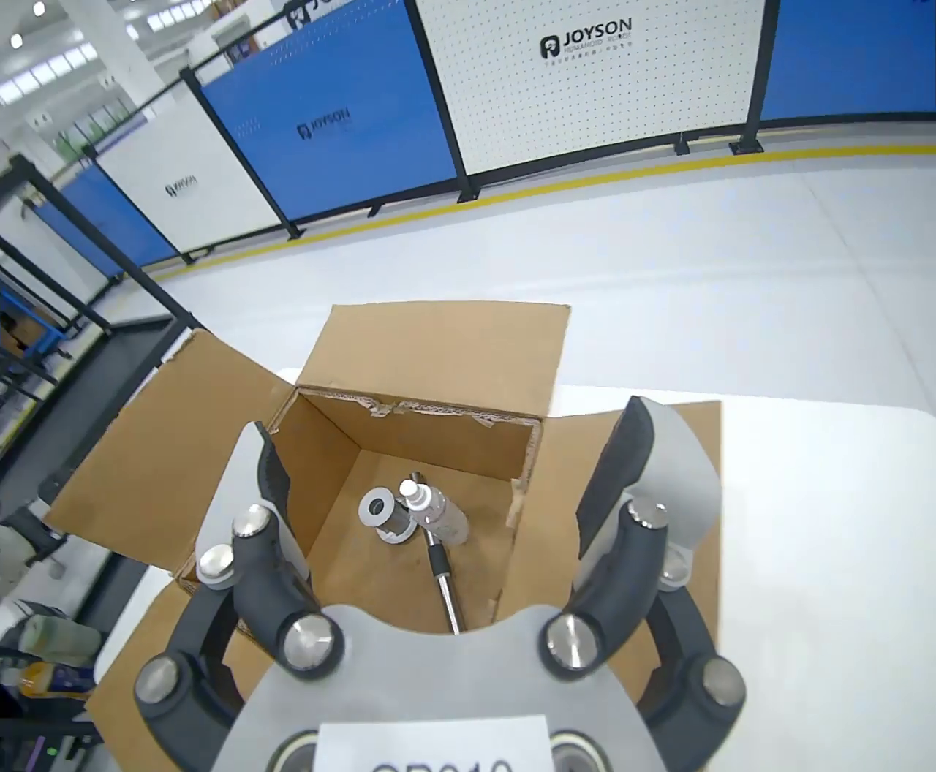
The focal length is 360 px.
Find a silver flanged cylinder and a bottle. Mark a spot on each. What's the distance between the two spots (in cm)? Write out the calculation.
Silver flanged cylinder: at (382, 510), depth ~ 40.8 cm
Bottle: at (427, 502), depth ~ 32.2 cm
Difference across the image ~ 7.1 cm
Depth difference = 40.8 - 32.2 = 8.6 cm
Distance = sqrt(difference across the image**2 + depth difference**2) = sqrt(7.1**2 + 8.6**2) = 11.2 cm
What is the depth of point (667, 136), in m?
1.723
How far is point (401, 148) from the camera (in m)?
2.102
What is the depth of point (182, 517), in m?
0.335
